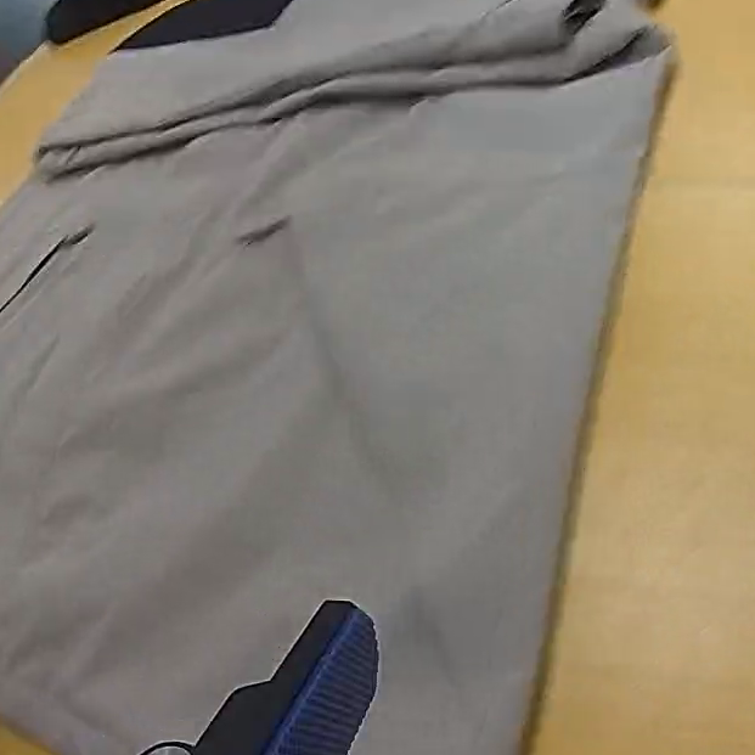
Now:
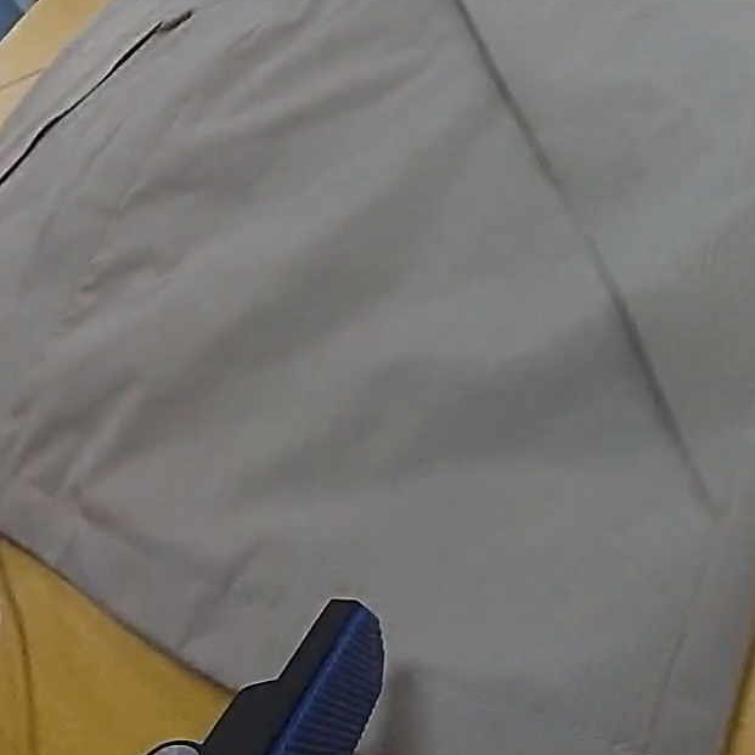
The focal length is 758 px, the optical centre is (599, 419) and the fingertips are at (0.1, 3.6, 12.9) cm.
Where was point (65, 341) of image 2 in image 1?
[32, 568]
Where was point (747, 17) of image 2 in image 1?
[524, 302]
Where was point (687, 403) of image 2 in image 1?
[464, 655]
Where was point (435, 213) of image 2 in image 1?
[297, 491]
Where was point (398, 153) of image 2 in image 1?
[266, 431]
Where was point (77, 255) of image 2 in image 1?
[27, 490]
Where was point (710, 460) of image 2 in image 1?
[476, 695]
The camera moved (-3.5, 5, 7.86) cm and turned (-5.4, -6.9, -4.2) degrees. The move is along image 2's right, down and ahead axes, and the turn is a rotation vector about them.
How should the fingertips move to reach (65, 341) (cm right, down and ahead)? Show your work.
Match in image 1: (32, 568)
Lens distortion: too large to triangulate
Depth ≈ 21.9 cm
Right of the camera ≈ -19.0 cm
Down from the camera ≈ -2.8 cm
From the fingertips = (right, down, depth) − fingertips = (-19.0, -2.8, 21.9) − (0.1, 3.6, 12.9) = (-19.1, -6.4, 9.0) cm
Between the fingers? no
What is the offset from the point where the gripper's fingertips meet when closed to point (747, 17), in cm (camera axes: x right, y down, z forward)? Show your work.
Match in image 1: (524, 302)
Lens distortion: too large to triangulate
Depth ≈ 20.3 cm
Right of the camera ≈ 4.5 cm
Down from the camera ≈ -12.1 cm
From the fingertips = (right, down, depth) − fingertips = (4.5, -12.1, 20.3) − (0.1, 3.6, 12.9) = (4.4, -15.7, 7.4) cm
Between the fingers? no
